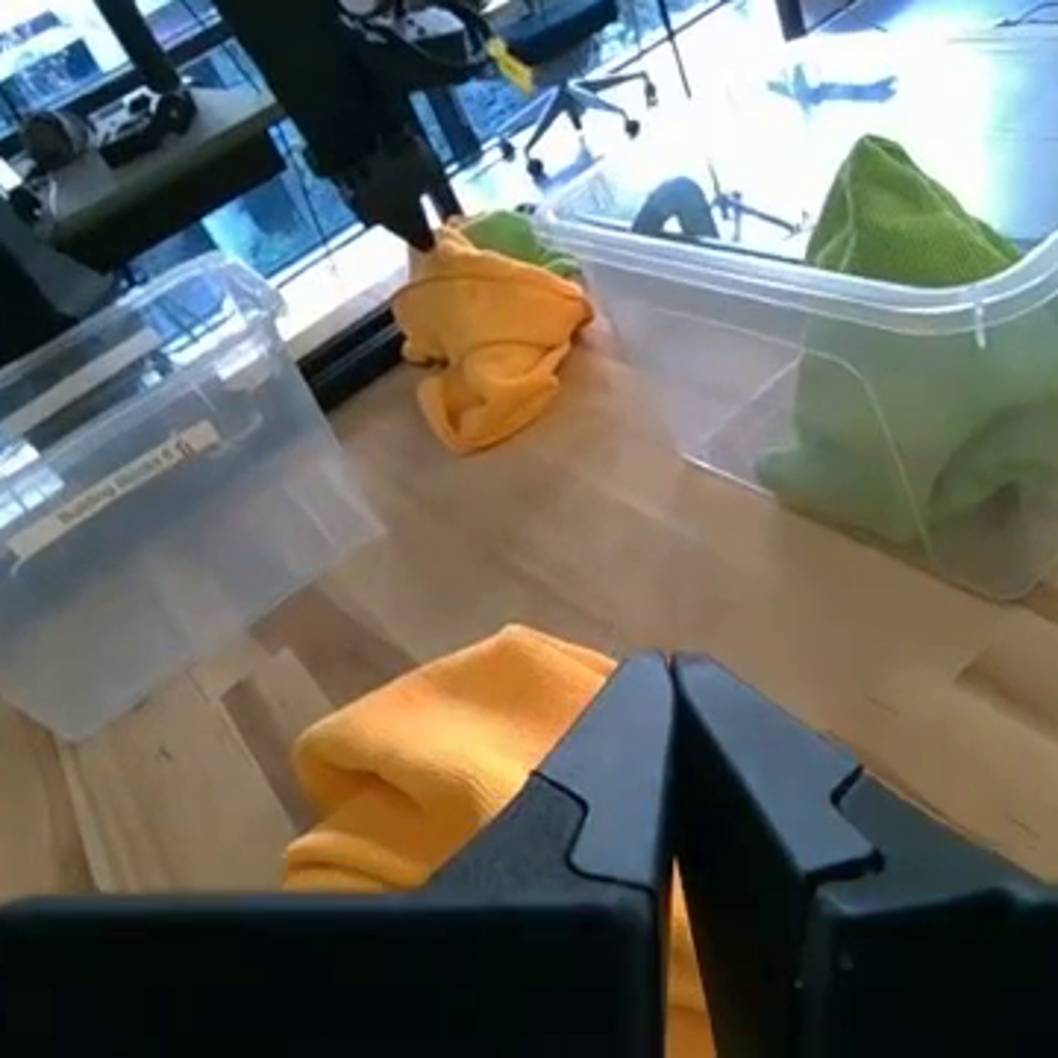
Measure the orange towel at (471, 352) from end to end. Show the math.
Physical span ≈ 11.9 cm
Opposite edges: (435, 429), (514, 261)
Span in the image = √((514 − 435)² + (429 − 261)²) = 186 px
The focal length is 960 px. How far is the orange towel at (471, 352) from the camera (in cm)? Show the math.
Distance from the camera = focal length × physical span ÷ span in the image = 960 × 11.9 ÷ 186 = 61.4 cm
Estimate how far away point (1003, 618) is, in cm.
36.5
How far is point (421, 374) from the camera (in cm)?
71.7
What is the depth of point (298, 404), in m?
0.51
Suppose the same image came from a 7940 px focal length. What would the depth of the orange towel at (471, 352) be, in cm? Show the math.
Distance from the camera = focal length × physical span ÷ span in the image = 7940 × 11.9 ÷ 186 = 508.0 cm
